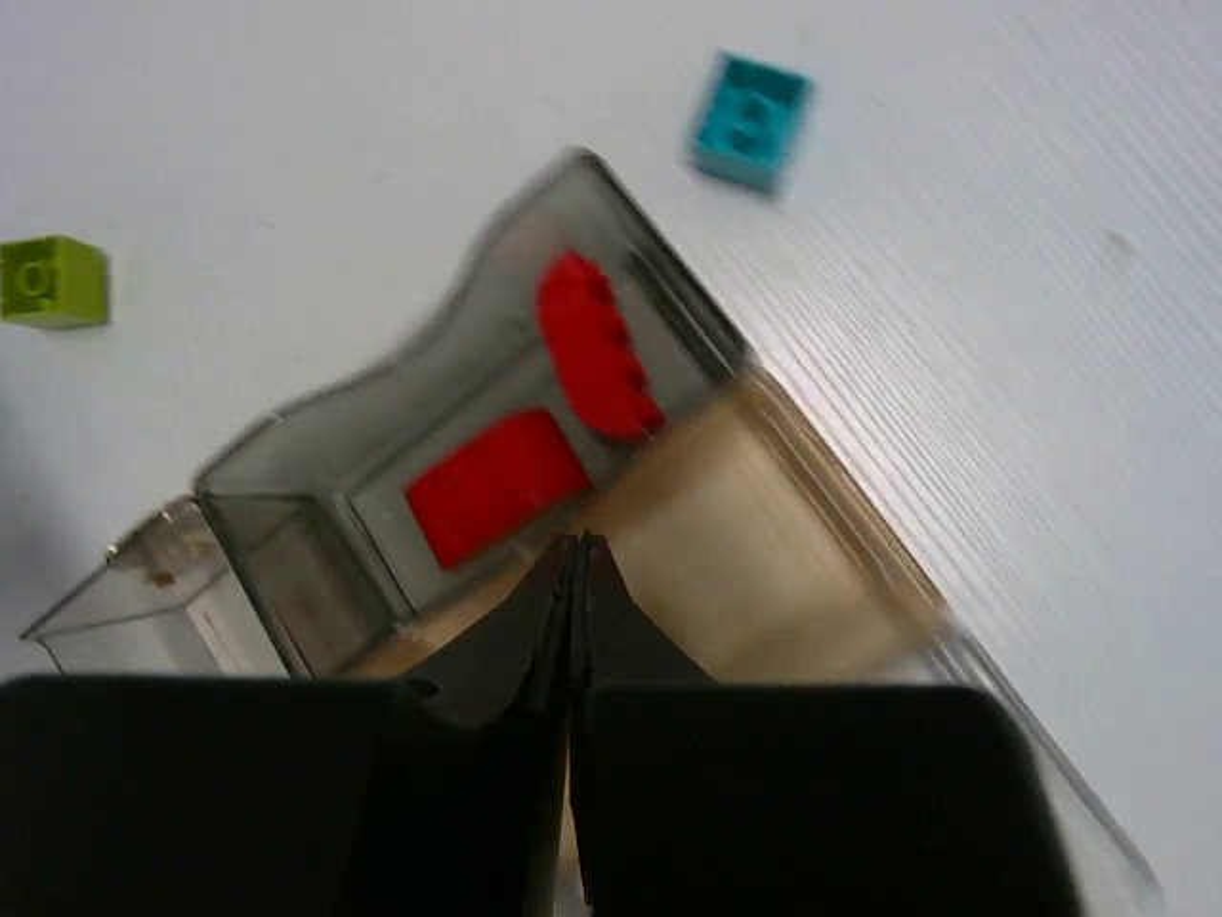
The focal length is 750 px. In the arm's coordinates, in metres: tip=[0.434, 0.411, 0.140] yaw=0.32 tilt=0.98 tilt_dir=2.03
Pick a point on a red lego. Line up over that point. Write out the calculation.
Red lego: pixel (510, 472)
Spot straight below the gripper: (658, 542)
Error right in the image ≈ -0.046 m
Error up in the image ≈ 0.023 m
Image right, in the arm's axes = (cos(yaw), sin(yaw)) = (cos(0.32), sin(0.32)) = (0.949, 0.315)
Image up, in the arm's axes = (-sin(yaw), cos(yaw)) = (-0.315, 0.949)
Move = error right * image right + error up * image up = -0.046 * (0.949, 0.315) + 0.023 * (-0.315, 0.949) = (-0.051, 0.007) m
Target = tip + move = (0.434, 0.411) + (-0.051, 0.007) = (0.383, 0.418) m
Length of the move = sqrt((-0.051)^2 + 0.007^2) = 0.051 m
Lined up to begin with (within 0.02 m)? 0.051 >= 0.02, so no
